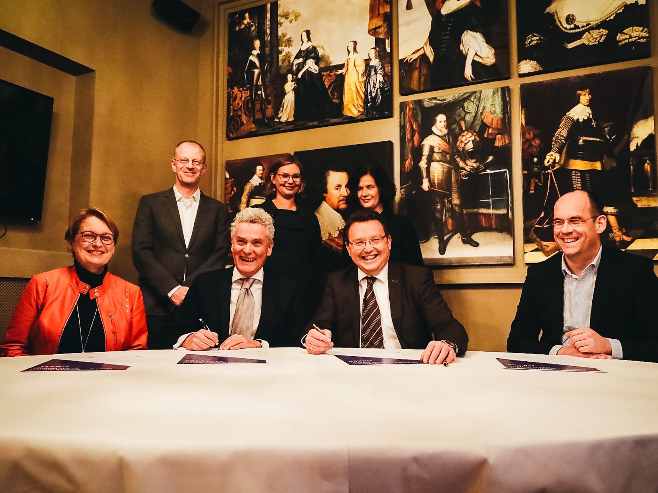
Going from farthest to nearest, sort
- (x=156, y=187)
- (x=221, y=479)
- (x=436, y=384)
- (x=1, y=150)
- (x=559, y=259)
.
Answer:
(x=156, y=187)
(x=1, y=150)
(x=559, y=259)
(x=436, y=384)
(x=221, y=479)

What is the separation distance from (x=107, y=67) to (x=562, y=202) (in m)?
3.65

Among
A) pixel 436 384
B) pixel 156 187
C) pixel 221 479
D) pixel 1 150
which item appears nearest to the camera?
pixel 221 479

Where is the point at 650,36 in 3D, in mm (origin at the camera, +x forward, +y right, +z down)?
(3399, 2278, -1490)

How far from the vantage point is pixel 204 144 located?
496 cm

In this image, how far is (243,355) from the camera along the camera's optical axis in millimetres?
1836

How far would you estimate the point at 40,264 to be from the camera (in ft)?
11.5

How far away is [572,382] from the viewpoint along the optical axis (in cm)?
120

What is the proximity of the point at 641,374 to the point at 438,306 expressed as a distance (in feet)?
3.60

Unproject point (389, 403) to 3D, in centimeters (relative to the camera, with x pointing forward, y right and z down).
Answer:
(94, 12, 31)

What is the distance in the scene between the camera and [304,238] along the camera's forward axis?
3566 millimetres

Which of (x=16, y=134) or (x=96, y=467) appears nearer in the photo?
(x=96, y=467)

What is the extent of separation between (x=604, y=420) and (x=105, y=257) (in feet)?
7.78

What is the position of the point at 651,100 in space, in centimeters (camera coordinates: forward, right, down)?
(336, 227, -103)

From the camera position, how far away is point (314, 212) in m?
4.34

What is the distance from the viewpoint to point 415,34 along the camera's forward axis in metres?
4.14

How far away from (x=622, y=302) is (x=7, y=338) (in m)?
2.83

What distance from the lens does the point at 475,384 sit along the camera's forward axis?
1.17 metres

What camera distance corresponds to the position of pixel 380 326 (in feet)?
8.02

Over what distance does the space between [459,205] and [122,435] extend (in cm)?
345

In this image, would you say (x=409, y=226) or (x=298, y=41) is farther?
(x=298, y=41)

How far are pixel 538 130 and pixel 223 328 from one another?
9.01 feet

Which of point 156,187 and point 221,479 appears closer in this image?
point 221,479
